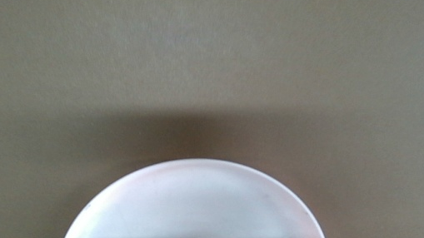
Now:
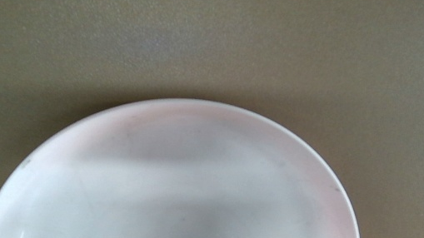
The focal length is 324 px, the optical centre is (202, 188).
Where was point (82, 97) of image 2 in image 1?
[121, 157]
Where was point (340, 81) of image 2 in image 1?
[306, 133]
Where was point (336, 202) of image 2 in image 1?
[309, 223]
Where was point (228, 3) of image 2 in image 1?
[220, 87]
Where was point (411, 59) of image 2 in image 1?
[359, 114]
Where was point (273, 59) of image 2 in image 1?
[255, 122]
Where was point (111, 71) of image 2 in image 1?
[141, 139]
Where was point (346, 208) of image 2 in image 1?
[316, 227]
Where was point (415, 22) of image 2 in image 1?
[358, 89]
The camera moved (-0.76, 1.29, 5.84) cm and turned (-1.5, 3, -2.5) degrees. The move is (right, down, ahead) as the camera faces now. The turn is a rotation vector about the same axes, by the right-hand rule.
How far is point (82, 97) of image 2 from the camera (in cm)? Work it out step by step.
Match in image 1: (121, 157)
Lens distortion: small
Corrected for the turn = (121, 157) rotated by (1.5, -3, 2.5) degrees = (104, 144)
Parallax in y = 144 - 97 = 47 px
Pixels from centre = 144 - 188 = -44 px
Depth = (focal length * move down - pixels from centre * move ahead) / parallax = (324 * 1.29 - (-44) * 5.84) / 47 = (417.96 - (-256.96)) / 47 = 674.92 / 47 = 14.4 cm
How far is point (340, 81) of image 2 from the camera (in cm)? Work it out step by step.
Match in image 1: (306, 133)
Lens distortion: small
Corrected for the turn = (306, 133) rotated by (1.5, -3, 2.5) degrees = (290, 129)
Parallax in x = 290 - 340 = -50 px
Pixels from centre = 290 - 202 = 88 px
Depth = (focal length * move right - pixels from centre * move ahead) / parallax = (324 * (-0.76) - 88 * 5.84) / (-50) = (-246.24 - 513.92) / (-50) = -760.16 / (-50) = 15.2 cm
